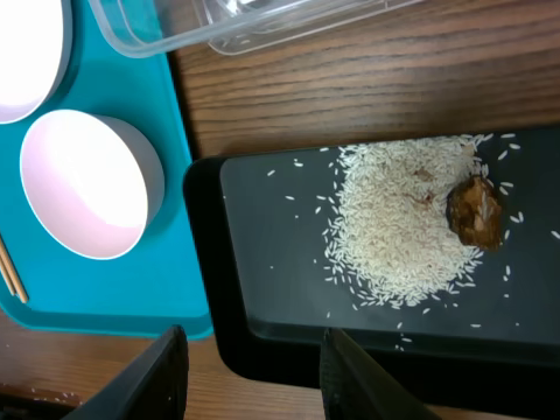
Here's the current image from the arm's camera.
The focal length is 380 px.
Operator: Which one's further back, the spot at pixel (356, 172) or the spot at pixel (246, 272)?
A) the spot at pixel (246, 272) B) the spot at pixel (356, 172)
Robot: A)
Operator: whats closer to the camera the spot at pixel (280, 229) or the spot at pixel (239, 34)
A) the spot at pixel (280, 229) B) the spot at pixel (239, 34)
Robot: B)
Operator: What's the depth to the spot at pixel (333, 218)?
A) 28.3 cm B) 74.9 cm C) 46.0 cm
Robot: A)
Operator: Less than 11 cm from the camera: is that where the spot at pixel (330, 111) is?
A) No B) Yes
Robot: A)
Operator: What is the depth value of the spot at pixel (49, 89)?
A) 29.0 cm B) 44.2 cm C) 67.5 cm
Robot: A)
